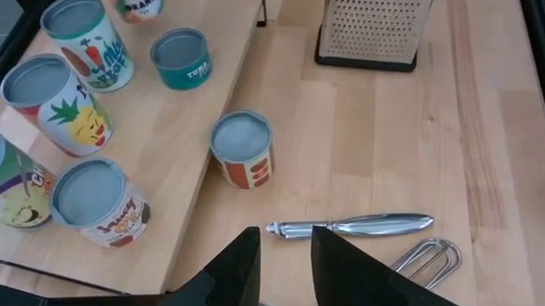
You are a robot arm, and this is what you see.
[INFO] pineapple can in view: Yep
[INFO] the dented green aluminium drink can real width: Not in the image
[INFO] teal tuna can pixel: (180, 59)
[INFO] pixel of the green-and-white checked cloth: Not visible
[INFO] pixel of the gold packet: No gold packet in this image
